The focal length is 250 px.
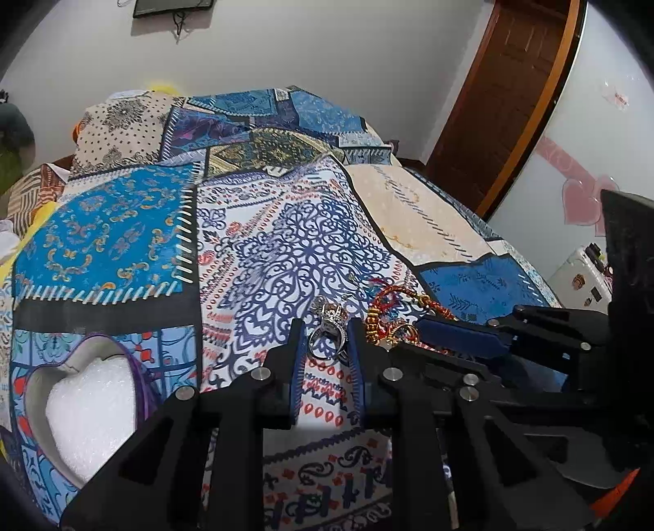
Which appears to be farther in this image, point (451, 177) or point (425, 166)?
point (425, 166)

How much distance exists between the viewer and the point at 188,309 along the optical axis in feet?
0.52

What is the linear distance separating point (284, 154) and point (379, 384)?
40.0cm

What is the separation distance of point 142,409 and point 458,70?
7.941 ft

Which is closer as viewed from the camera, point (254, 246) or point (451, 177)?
point (254, 246)

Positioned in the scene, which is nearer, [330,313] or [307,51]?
[330,313]

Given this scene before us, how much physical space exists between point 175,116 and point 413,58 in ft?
5.50

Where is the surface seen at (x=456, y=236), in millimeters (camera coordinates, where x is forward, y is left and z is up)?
(272, -153, 32)

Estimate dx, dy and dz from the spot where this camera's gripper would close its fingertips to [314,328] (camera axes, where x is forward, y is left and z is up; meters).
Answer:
(0.001, 0.007, 0.000)

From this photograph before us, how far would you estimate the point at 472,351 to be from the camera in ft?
0.39

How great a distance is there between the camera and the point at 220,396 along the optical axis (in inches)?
2.65

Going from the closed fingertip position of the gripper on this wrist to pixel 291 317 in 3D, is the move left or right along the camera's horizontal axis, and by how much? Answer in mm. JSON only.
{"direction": "left", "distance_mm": 19}

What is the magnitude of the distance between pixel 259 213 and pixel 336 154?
22.6 cm

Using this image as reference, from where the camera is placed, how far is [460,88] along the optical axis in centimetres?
148.7

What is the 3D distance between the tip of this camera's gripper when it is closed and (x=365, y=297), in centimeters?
3.5

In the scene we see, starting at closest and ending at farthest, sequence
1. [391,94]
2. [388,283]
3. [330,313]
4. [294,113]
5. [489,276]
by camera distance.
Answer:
[330,313] → [388,283] → [489,276] → [294,113] → [391,94]

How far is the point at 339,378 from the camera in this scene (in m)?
0.12

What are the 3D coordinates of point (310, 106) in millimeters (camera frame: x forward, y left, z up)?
(620, 51, 449)

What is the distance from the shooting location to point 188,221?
20.4cm

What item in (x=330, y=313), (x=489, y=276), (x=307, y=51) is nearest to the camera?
(x=330, y=313)

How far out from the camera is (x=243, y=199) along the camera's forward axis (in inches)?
9.49

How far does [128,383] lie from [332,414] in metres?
0.11

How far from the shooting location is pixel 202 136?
46.7 cm

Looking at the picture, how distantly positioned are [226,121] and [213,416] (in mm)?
619

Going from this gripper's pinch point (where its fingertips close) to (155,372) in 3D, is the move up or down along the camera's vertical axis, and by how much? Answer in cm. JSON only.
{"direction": "down", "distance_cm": 3.5}

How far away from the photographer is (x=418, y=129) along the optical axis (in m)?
1.81

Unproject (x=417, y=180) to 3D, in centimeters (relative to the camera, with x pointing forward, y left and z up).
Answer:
(37.1, -14.3, 13.3)
